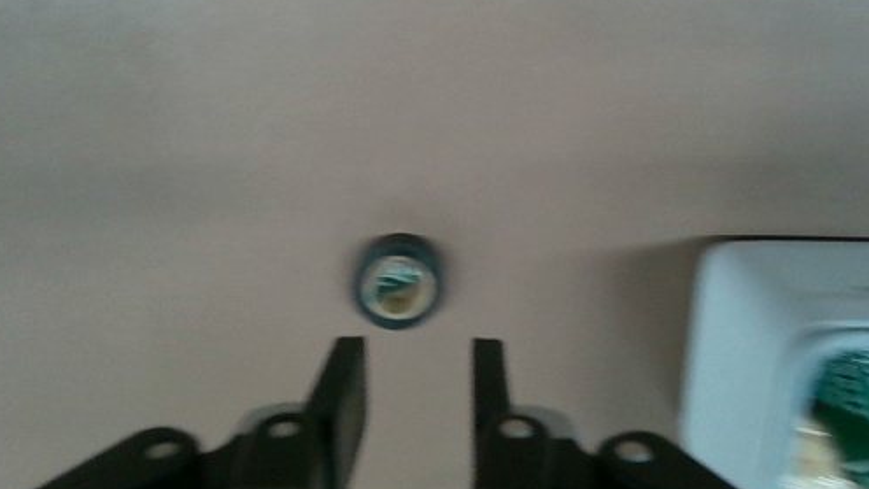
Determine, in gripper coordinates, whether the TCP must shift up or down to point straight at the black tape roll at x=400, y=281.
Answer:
down
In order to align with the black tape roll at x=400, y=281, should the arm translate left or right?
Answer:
left
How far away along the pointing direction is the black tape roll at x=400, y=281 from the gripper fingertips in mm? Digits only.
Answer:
215
